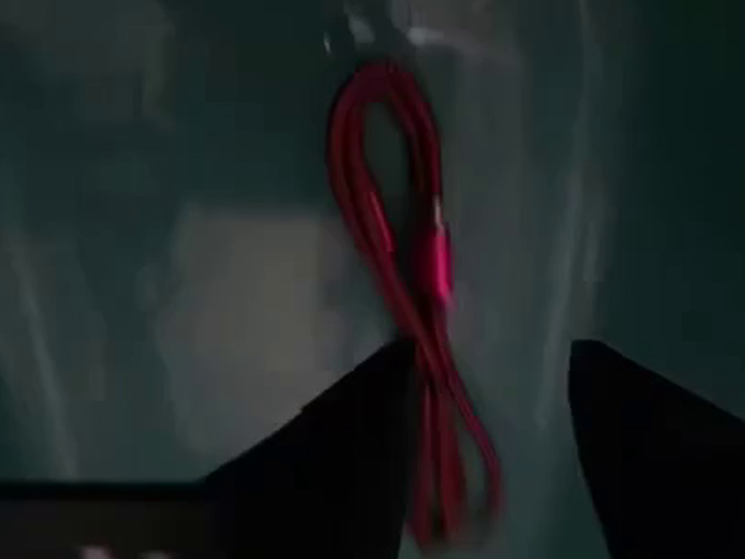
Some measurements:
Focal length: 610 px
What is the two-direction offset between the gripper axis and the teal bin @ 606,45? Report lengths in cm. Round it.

To line the gripper up with the teal bin @ 606,45 in its own frame, it should move 3 centimeters to the right and 6 centimeters up.

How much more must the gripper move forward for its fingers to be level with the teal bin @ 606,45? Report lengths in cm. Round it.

Along the gripper's pointing direction, the teal bin @ 606,45 lies ahead of the fingertips by 6 centimeters.

